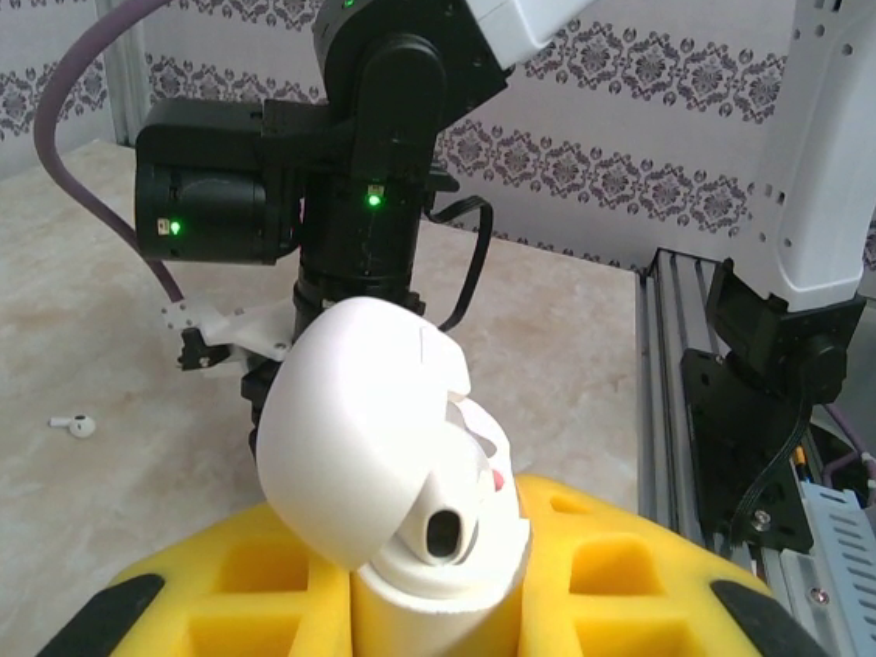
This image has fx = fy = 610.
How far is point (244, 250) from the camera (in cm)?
26.7
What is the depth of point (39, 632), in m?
0.295
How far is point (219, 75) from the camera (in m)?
0.794
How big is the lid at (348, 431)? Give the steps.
Real size ~ 2.8 cm
Edge pixels: (297, 535), (408, 313)
Size in pixels = sqrt((408 - 297)**2 + (535 - 313)**2) = 248 px
